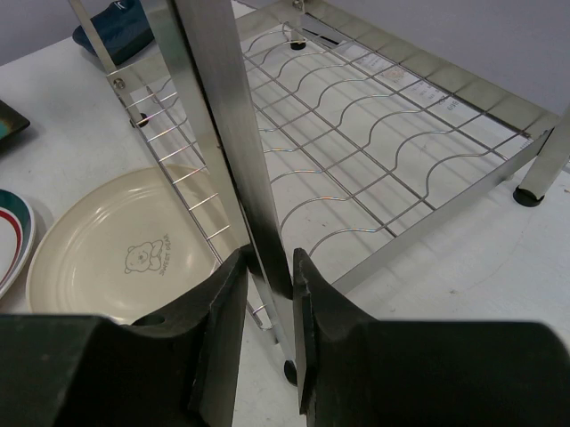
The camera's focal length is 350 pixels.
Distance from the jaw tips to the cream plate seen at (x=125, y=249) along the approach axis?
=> Approximately 11.0 cm
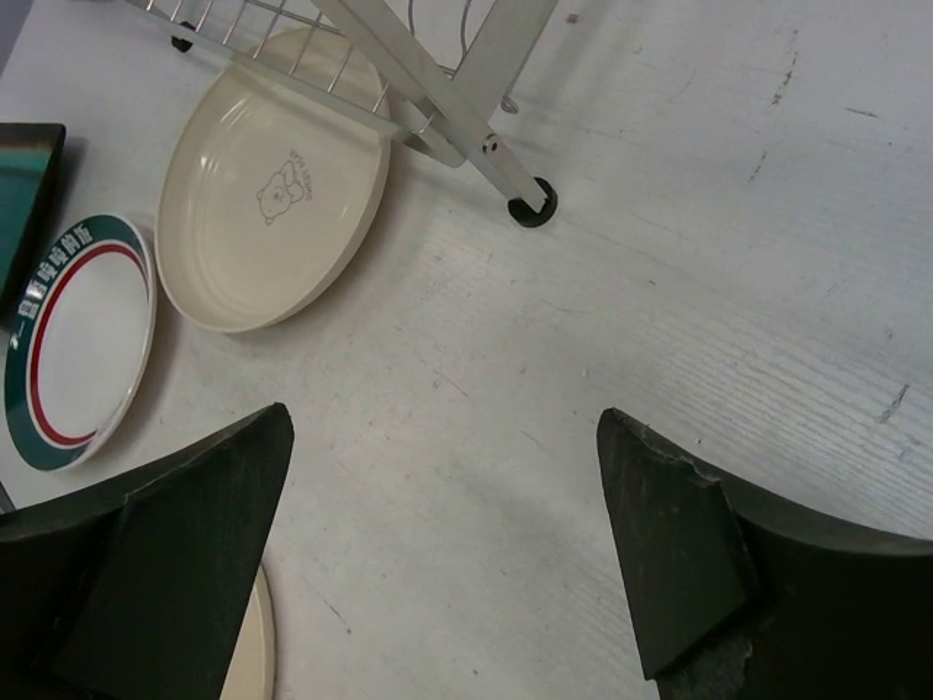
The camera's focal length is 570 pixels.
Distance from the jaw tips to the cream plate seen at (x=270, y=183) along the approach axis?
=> Approximately 24.5 cm
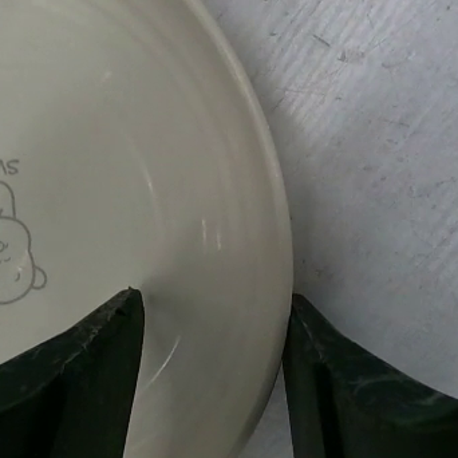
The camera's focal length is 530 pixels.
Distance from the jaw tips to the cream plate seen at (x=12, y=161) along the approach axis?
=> Approximately 3.6 cm
